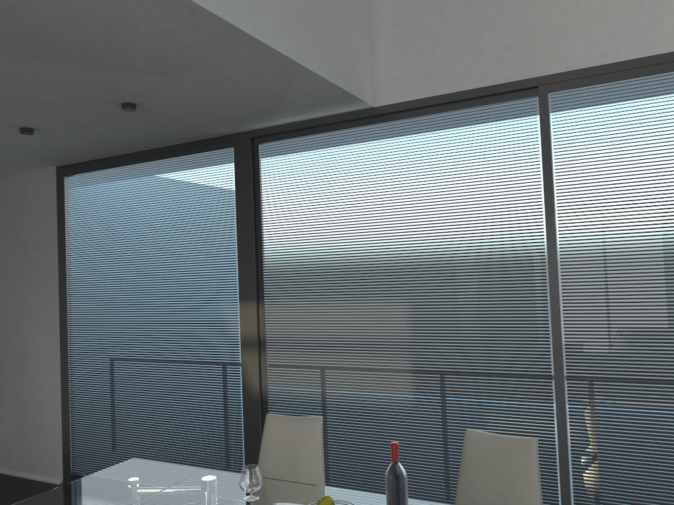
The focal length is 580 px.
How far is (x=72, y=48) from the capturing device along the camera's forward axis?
8.38ft

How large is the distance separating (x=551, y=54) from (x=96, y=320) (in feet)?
12.7

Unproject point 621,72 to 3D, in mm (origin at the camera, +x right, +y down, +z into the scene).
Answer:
(1463, -929, 3000)

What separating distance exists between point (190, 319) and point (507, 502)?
2.70m

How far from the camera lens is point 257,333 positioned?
4029 millimetres

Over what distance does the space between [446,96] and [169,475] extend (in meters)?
2.54

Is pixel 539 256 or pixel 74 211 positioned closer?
pixel 539 256

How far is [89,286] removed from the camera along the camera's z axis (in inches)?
190

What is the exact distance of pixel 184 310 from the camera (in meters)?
4.34

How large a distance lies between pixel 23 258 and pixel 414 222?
3.69m

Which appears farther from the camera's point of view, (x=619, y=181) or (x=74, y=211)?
(x=74, y=211)

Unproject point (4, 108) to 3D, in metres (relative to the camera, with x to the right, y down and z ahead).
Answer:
(-1.92, -0.83, 3.37)

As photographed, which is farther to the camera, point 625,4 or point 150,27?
point 625,4

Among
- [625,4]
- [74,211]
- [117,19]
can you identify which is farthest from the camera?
[74,211]

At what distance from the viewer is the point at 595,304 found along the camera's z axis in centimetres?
304

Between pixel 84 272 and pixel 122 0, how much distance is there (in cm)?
321

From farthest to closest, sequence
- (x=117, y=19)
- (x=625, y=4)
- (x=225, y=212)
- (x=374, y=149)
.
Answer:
1. (x=225, y=212)
2. (x=374, y=149)
3. (x=625, y=4)
4. (x=117, y=19)

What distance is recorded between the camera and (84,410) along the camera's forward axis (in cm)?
481

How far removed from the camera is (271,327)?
400 centimetres

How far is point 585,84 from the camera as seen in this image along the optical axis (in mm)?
3080

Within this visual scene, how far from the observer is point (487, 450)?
8.09ft

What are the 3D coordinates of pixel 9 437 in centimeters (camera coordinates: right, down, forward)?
(-295, 167, 526)

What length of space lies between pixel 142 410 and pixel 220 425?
78 cm
